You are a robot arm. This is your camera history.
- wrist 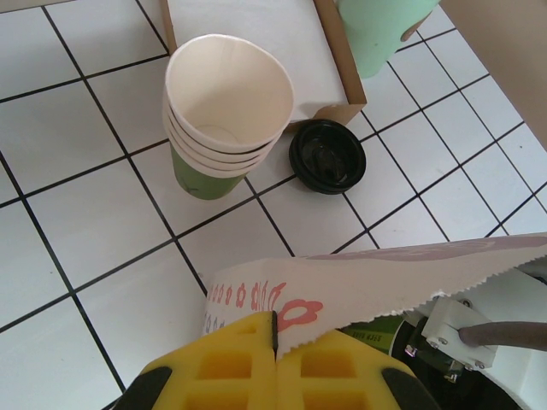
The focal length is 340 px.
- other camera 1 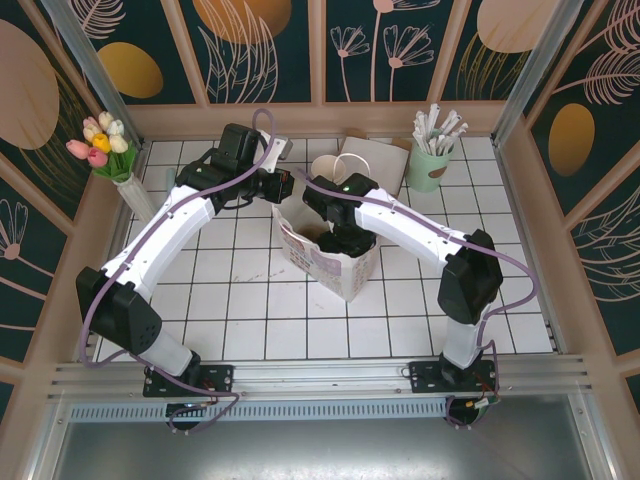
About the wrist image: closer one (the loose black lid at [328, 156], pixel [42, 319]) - pixel [42, 319]
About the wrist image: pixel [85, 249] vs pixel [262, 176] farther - pixel [262, 176]
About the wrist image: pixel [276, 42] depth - 16.3 inches
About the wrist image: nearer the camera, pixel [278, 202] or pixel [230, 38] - pixel [230, 38]
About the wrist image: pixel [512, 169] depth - 20.6 inches
